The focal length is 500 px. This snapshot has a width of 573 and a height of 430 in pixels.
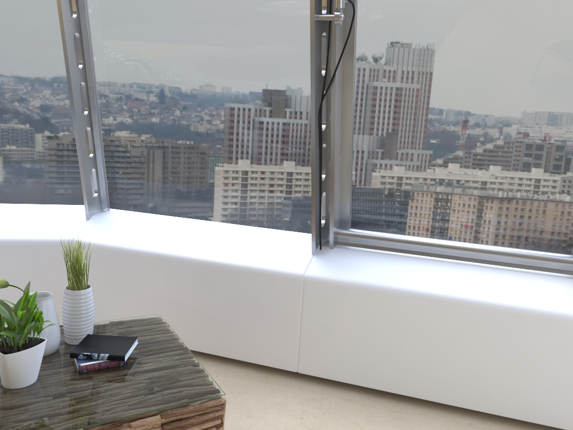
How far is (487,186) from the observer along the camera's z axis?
274 centimetres

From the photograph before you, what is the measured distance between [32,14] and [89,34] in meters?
0.34

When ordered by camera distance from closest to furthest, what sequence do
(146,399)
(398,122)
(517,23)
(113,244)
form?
1. (146,399)
2. (517,23)
3. (398,122)
4. (113,244)

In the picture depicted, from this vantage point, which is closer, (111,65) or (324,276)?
(324,276)

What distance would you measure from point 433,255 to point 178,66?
1885 millimetres

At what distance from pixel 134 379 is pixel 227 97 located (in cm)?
175

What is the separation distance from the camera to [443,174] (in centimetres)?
279

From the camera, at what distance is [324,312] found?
272cm

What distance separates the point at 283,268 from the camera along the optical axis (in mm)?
2787

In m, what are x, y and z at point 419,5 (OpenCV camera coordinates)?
(0.66, -1.04, 2.47)

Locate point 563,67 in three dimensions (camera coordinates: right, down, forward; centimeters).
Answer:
(133, -71, 238)

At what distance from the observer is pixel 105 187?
358 centimetres

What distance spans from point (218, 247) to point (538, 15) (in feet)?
6.80

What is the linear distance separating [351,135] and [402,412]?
1515 mm

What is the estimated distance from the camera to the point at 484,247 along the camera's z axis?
2731mm

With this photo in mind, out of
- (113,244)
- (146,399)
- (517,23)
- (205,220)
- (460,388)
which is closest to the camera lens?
(146,399)

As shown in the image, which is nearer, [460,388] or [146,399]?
[146,399]

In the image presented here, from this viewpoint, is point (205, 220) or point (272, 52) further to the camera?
point (205, 220)

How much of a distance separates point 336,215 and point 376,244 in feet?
0.95

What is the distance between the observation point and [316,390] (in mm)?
2748

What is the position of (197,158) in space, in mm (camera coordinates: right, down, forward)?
(-585, -369, 3255)

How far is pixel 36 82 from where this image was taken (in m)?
3.21

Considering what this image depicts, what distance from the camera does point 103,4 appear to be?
3.00 m
